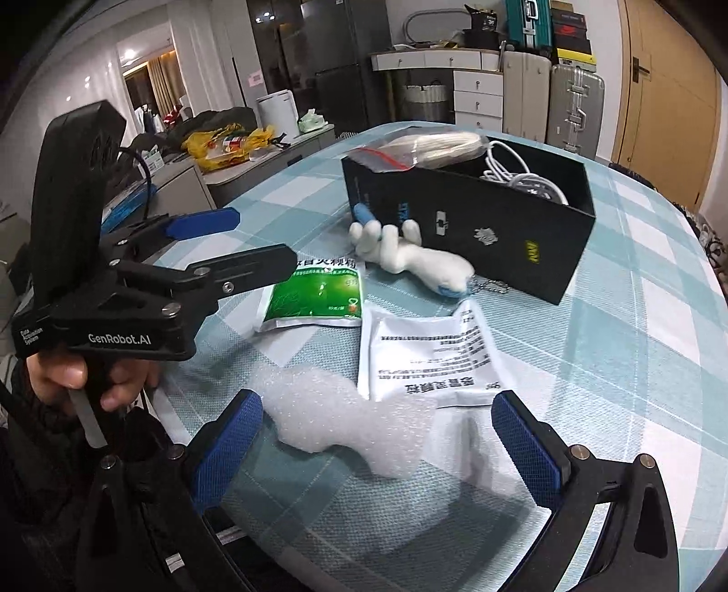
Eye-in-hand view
est. distance the surface at [497, 373] to the white foam sheet at [346, 419] (centimetres) = 8.0
pixel of the green sachet = [314, 296]
depth to the surface at [442, 190] (centimetres) = 16.0
farther object (the surface at [537, 471] | the black box at [478, 228]) = black box at [478, 228]
distance from camera to the surface at [283, 298] (centimetres) = 18.2
white sachet pixel = [423, 360]
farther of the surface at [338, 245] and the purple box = no purple box visible
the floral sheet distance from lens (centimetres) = not in frame
